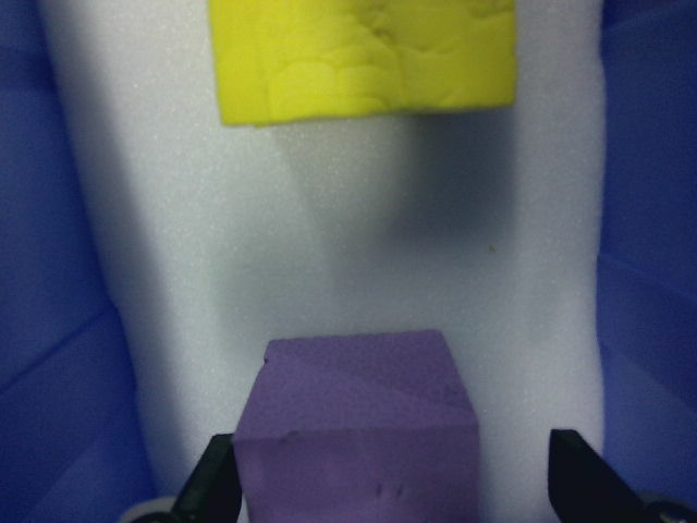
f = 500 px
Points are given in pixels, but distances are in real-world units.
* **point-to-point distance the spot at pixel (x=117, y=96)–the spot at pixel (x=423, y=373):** 13.2 cm
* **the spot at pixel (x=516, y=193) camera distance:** 17.1 cm
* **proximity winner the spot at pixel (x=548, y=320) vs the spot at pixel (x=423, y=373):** the spot at pixel (x=423, y=373)
